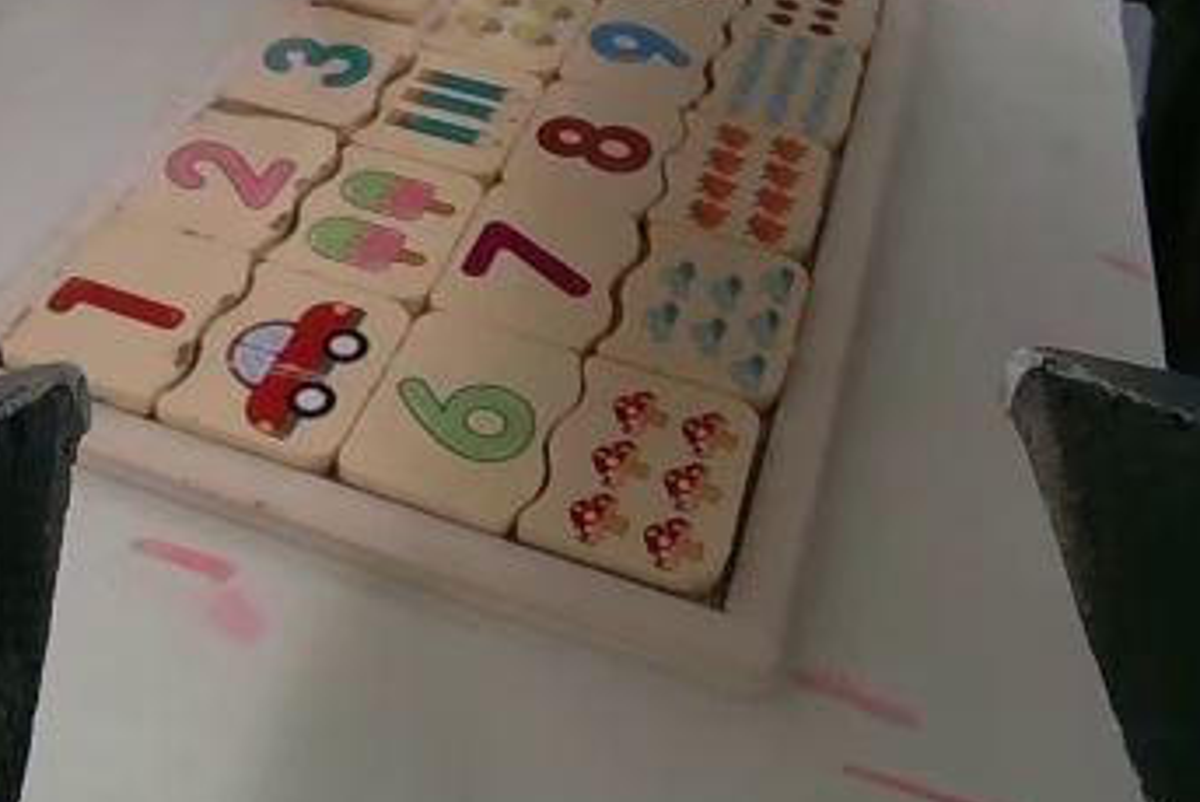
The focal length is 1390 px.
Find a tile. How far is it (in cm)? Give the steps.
Location: (449, 439)
Opposite edges: (378, 389), (543, 446)
Size in pixels = sqrt((543 - 378)**2 + (446 - 389)**2) = 175 px
Real size ~ 2.6 cm
Depth = focal length * real size / size in pixels = 1390 * 2.6 / 175 = 20.7 cm
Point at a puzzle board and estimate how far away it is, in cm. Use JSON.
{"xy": [474, 299], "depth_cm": 22.4}
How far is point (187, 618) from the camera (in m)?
0.18
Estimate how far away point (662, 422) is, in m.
0.20
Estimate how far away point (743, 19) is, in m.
0.29
